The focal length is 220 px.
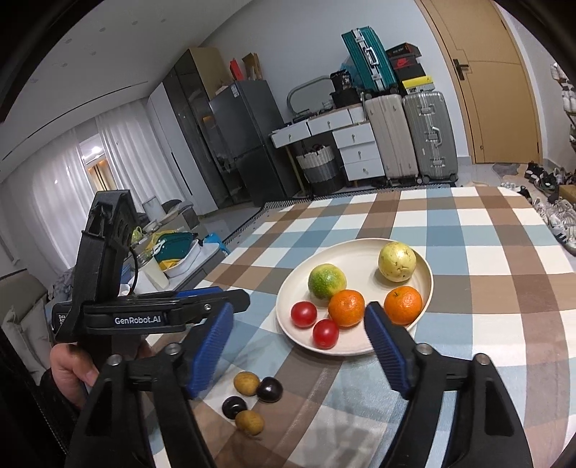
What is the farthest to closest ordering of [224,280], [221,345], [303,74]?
[303,74] > [224,280] > [221,345]

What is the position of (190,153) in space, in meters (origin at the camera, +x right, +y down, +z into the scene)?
(-1.580, -1.397, 2.730)

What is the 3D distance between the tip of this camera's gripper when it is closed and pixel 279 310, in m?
0.146

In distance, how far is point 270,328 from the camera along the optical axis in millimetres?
280

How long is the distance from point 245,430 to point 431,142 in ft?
6.114

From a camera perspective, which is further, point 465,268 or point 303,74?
point 303,74

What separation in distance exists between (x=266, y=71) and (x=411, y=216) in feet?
8.571

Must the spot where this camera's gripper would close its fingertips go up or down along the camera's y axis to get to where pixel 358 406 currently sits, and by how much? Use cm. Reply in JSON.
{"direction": "down", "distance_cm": 10.4}

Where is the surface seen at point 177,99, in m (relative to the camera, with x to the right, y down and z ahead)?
(-1.697, -2.101, 2.209)

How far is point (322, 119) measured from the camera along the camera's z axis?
166.6cm

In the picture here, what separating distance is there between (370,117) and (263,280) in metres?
1.680

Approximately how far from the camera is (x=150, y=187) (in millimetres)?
2873

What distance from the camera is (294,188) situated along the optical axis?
7.904 feet

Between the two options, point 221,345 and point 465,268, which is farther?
point 465,268

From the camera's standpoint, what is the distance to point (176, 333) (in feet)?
1.093

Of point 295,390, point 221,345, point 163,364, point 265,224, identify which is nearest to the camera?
point 163,364

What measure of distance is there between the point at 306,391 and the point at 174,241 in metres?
0.884

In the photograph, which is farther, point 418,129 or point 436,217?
point 418,129

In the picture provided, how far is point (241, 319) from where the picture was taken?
1.038ft

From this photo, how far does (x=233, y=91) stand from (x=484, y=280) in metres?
2.467

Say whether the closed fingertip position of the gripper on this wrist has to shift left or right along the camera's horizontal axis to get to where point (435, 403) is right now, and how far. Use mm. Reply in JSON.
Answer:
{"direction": "right", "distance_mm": 40}

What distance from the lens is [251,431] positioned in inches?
5.77

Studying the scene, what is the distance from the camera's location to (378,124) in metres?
1.471

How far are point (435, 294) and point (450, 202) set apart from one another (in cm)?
26.6

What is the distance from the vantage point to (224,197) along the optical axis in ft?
9.917

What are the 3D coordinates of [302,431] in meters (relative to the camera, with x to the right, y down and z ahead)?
(0.003, 0.164, 0.150)

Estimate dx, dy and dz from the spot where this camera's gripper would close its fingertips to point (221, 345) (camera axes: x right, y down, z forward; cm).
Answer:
(-3.9, 1.1, -3.1)
